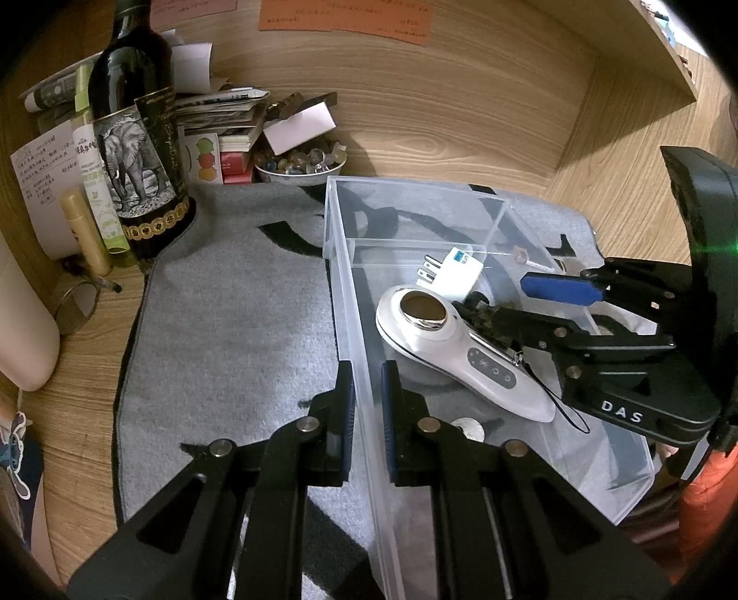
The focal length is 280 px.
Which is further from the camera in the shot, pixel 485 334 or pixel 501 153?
pixel 501 153

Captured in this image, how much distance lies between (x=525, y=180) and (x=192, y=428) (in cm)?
58.2

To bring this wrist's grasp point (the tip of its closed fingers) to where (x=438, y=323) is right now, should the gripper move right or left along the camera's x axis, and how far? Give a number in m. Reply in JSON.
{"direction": "right", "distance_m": 0.043}

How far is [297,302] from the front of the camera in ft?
0.68

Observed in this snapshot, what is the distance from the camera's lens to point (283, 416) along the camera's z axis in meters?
0.15

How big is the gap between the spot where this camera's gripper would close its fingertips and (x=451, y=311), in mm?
74

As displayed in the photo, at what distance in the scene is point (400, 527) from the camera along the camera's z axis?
0.12m

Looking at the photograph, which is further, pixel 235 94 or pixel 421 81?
pixel 421 81

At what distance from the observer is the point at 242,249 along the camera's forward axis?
0.23 m

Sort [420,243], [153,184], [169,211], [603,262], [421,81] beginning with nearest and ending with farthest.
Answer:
[153,184] < [169,211] < [420,243] < [421,81] < [603,262]

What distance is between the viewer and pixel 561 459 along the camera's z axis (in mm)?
148

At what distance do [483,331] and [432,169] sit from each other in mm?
307

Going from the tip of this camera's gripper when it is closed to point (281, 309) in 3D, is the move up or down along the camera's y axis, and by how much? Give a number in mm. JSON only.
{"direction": "up", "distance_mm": 26}

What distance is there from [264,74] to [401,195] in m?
0.25

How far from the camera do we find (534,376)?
18.3 cm

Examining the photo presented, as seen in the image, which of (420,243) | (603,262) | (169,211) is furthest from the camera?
(603,262)

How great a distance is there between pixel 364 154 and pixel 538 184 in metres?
0.34

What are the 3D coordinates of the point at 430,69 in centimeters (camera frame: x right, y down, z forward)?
(8.2, -30.1, 27.6)

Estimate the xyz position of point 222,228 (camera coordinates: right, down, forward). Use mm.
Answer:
(-137, -65, 235)

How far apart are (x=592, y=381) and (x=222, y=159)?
31.8 centimetres

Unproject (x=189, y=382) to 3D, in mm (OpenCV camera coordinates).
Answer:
(-116, 55, 152)

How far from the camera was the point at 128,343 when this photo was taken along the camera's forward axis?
161 millimetres

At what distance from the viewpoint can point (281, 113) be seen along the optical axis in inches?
8.72

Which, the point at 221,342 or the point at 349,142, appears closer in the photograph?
the point at 221,342

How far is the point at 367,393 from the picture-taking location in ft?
0.32

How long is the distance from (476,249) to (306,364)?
18.7 centimetres

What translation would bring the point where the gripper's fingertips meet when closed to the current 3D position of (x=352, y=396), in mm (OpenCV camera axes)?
(-5, 0, -34)
